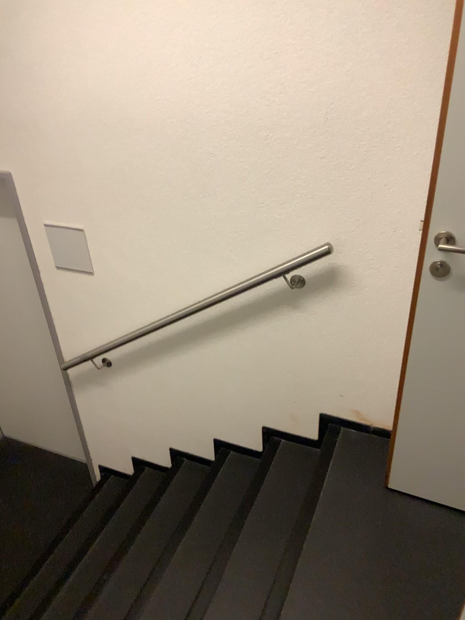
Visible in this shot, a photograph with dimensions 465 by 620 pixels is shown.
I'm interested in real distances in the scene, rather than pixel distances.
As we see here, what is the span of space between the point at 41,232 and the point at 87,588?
5.24ft

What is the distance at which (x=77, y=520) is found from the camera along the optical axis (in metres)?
2.84

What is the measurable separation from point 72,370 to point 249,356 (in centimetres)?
104

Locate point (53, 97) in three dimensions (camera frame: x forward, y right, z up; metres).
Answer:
(1.96, -0.68, 0.79)

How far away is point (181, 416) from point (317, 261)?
3.91 ft

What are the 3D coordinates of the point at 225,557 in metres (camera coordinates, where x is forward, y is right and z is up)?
(2.01, -0.02, -0.99)

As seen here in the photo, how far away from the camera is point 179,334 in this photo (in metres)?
2.34

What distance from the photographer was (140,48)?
1.73 metres

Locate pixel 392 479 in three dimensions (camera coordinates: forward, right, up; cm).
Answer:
(188, 59, -64)

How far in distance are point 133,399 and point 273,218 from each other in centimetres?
136

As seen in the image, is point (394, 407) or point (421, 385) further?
point (394, 407)

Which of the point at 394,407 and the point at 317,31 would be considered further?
the point at 394,407

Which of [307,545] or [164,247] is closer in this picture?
[307,545]

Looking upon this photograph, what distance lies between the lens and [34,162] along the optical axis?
2.16 metres

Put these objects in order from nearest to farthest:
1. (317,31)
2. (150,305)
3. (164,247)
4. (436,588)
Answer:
(317,31) → (436,588) → (164,247) → (150,305)

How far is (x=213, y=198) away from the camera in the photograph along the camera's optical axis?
6.26 feet

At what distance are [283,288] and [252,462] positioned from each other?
0.97 m

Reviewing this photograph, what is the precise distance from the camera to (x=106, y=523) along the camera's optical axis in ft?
8.73

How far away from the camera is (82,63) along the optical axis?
1836 millimetres

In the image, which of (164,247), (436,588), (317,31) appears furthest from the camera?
(164,247)

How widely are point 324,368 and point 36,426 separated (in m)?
2.27

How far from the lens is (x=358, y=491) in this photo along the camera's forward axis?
1.91 m

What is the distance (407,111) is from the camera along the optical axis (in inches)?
59.3
